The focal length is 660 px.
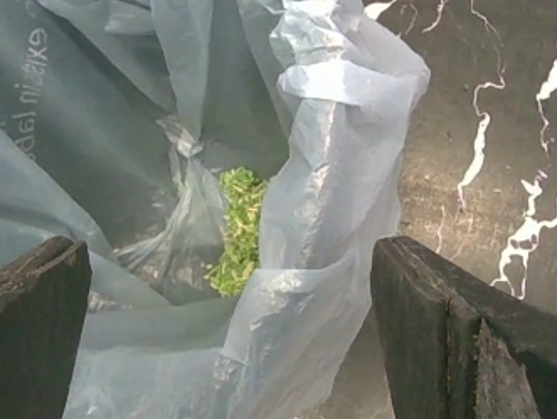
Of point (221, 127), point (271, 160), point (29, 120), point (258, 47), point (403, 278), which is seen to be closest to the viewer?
point (403, 278)

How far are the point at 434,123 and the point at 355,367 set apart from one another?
0.532 ft

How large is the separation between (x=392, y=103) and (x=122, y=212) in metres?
0.275

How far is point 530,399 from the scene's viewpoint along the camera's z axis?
0.066 meters

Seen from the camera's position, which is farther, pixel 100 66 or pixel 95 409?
pixel 100 66

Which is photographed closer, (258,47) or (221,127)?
(258,47)

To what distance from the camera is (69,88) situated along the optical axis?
0.324 meters

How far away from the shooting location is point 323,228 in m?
0.159

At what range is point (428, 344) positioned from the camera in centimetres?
8.8

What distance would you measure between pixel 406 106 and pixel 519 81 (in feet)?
0.924

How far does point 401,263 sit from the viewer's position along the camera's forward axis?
0.122 meters

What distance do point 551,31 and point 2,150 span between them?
335mm

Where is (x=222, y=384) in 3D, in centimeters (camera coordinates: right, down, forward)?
(-1.3, 4.1, 15.6)

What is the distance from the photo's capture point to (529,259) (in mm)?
413

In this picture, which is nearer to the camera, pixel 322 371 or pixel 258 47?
pixel 322 371

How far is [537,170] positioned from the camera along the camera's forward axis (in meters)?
0.416

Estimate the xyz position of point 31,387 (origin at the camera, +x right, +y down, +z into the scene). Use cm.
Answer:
(-4.4, 3.2, 11.8)

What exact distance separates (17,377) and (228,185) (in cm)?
30.9

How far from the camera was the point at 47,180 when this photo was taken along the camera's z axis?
0.327m

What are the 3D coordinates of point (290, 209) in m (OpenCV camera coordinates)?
(0.003, 0.000, 0.163)

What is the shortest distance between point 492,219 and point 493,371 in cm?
35.6

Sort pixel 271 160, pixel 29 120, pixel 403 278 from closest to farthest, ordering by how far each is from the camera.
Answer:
1. pixel 403 278
2. pixel 29 120
3. pixel 271 160

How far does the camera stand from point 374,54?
17.8cm
